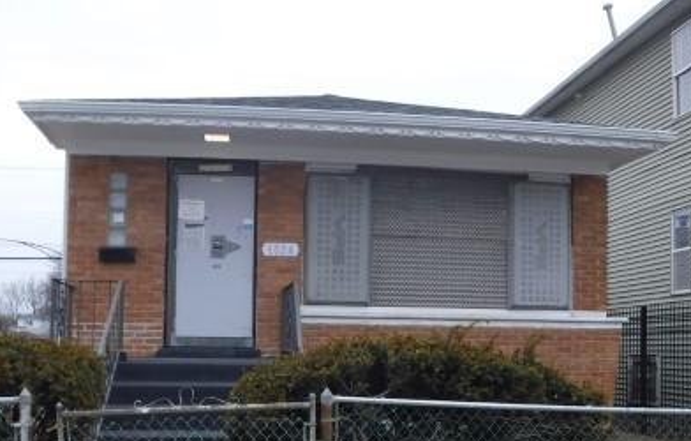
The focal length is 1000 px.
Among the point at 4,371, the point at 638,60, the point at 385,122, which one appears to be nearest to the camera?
the point at 4,371

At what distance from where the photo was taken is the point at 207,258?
433 inches

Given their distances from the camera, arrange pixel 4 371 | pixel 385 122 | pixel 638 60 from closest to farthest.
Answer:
1. pixel 4 371
2. pixel 385 122
3. pixel 638 60

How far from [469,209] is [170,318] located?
3593mm

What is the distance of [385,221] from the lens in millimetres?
11350

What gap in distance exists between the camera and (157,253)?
10.8 m

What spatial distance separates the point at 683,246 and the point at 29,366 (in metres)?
12.9

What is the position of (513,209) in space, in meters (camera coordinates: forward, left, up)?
(11.54, -1.94, 0.13)

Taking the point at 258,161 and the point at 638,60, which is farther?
the point at 638,60

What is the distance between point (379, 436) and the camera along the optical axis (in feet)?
20.2

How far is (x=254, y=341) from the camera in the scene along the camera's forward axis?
1092 cm

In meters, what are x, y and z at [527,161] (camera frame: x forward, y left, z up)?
(11.44, -2.08, 0.67)

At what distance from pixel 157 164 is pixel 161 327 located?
175 cm

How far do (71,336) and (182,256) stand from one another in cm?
149

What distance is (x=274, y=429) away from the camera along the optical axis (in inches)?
239

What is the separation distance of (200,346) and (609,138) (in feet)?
16.3

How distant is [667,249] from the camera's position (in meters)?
17.1

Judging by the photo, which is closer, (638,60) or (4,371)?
(4,371)

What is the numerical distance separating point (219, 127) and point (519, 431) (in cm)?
523

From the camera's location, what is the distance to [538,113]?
2310cm

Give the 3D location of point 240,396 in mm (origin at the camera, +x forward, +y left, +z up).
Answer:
(6523, 683, -1142)

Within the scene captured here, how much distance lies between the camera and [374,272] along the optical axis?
11.3 meters
